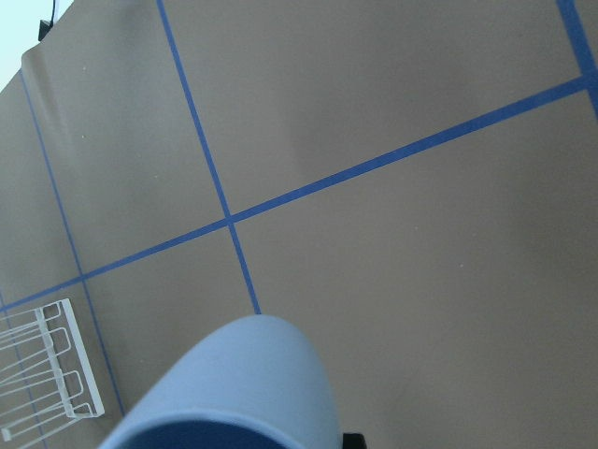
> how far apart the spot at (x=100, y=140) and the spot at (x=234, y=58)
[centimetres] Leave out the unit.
33.0
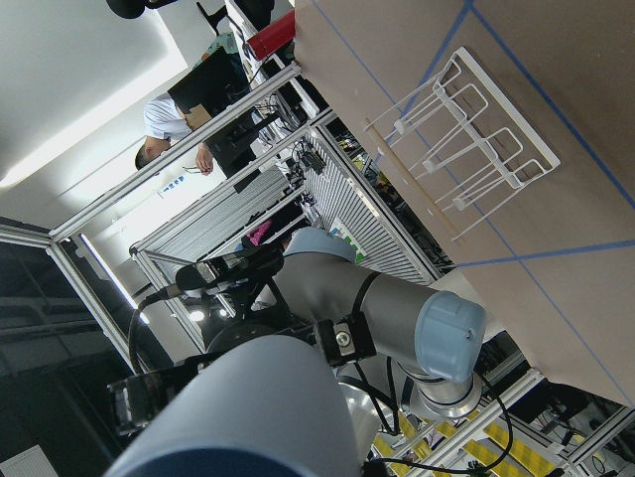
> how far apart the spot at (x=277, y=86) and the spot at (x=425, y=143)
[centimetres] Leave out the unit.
58.1
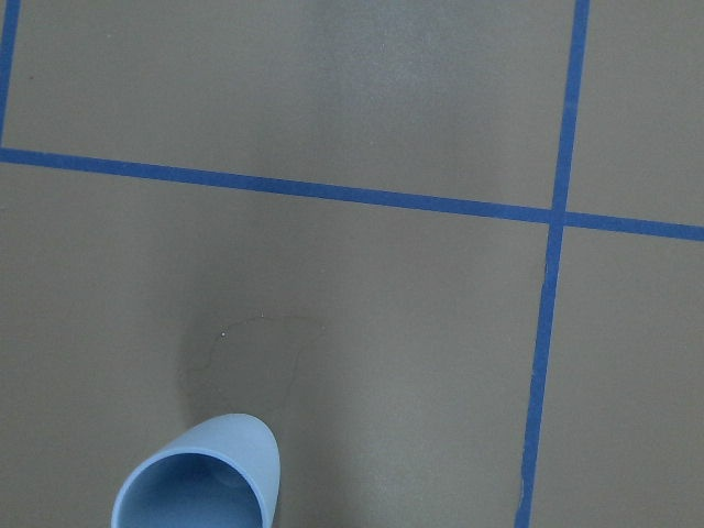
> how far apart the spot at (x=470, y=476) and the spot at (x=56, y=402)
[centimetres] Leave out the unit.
30.1
